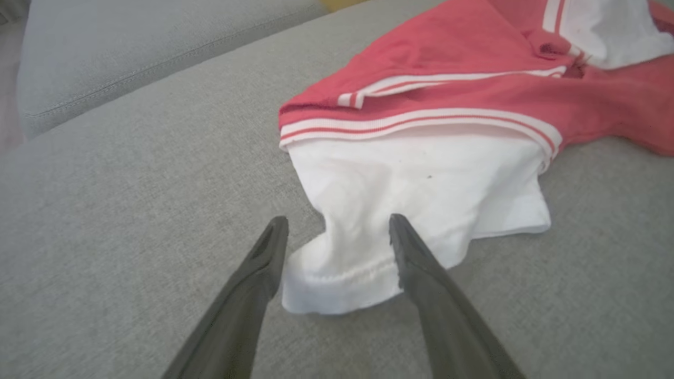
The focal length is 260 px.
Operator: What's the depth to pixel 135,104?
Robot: 22.2 centimetres.
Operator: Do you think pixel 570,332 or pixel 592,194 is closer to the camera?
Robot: Pixel 570,332 is closest.
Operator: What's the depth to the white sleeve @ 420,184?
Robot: 12.6 centimetres, roughly.
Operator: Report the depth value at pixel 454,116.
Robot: 14.1 centimetres or so.
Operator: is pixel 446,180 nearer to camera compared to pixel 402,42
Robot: Yes.
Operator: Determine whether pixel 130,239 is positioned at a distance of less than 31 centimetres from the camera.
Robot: Yes.
